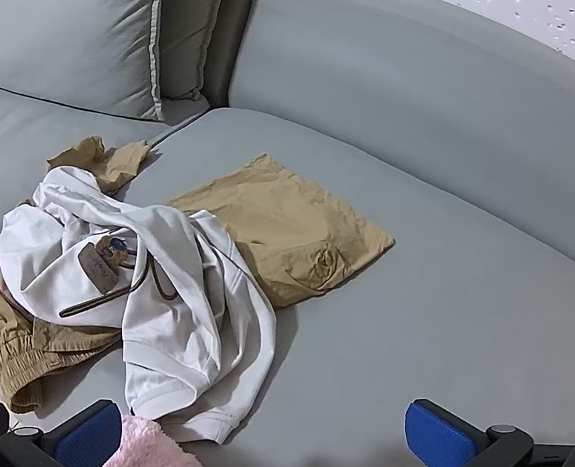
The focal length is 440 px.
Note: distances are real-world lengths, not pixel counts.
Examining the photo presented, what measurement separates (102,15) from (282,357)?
2.105 feet

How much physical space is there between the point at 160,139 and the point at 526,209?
23.69 inches

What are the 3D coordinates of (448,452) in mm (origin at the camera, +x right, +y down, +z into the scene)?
(42, 54, 98)

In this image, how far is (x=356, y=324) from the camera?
1.495 ft

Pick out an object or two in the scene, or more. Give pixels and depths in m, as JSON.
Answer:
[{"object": "crumpled white garment", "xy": [166, 285], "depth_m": 0.371}, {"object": "sofa seat", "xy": [441, 356], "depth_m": 0.433}]

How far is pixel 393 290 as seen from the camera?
49.7 centimetres

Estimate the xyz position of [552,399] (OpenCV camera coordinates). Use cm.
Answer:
(29.2, 16.8, 40.3)

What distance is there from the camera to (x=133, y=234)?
376mm

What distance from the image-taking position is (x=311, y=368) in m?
0.41

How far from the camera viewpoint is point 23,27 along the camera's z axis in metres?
0.75

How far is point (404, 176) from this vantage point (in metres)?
0.68

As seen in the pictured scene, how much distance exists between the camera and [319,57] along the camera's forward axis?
29.64 inches

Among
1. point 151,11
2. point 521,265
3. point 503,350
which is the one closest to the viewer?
point 503,350

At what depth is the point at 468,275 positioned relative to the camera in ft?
1.73

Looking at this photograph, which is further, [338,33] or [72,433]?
[338,33]

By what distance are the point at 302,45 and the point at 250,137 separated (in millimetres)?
201

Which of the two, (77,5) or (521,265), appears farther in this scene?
(77,5)

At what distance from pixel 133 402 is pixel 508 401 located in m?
0.36
